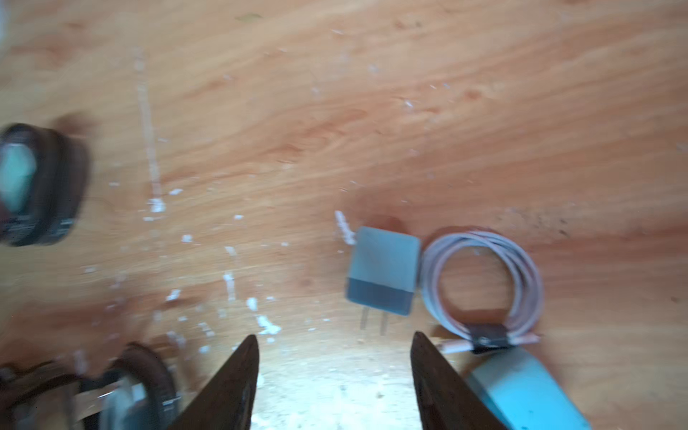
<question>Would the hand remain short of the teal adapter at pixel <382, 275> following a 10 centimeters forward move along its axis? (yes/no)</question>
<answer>no</answer>
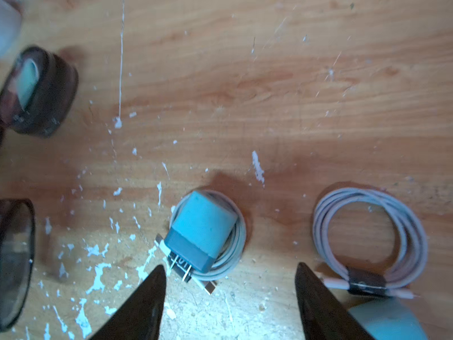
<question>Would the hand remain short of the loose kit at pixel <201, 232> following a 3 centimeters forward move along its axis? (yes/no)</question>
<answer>yes</answer>
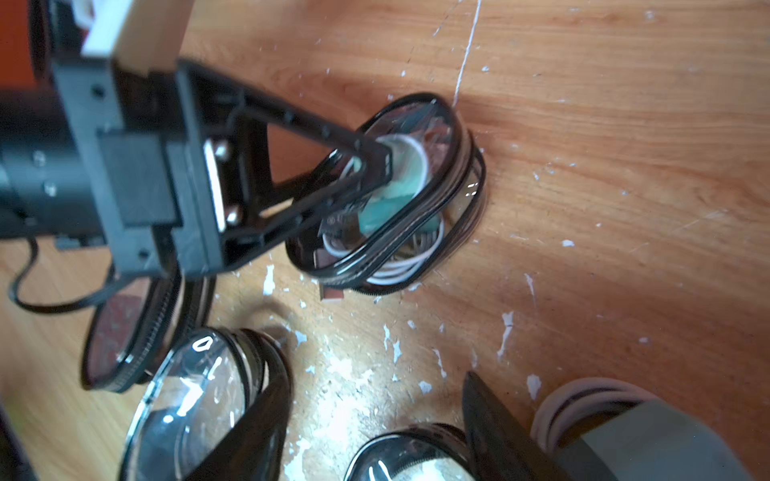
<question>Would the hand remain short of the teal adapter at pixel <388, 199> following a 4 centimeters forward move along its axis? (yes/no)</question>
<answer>yes</answer>
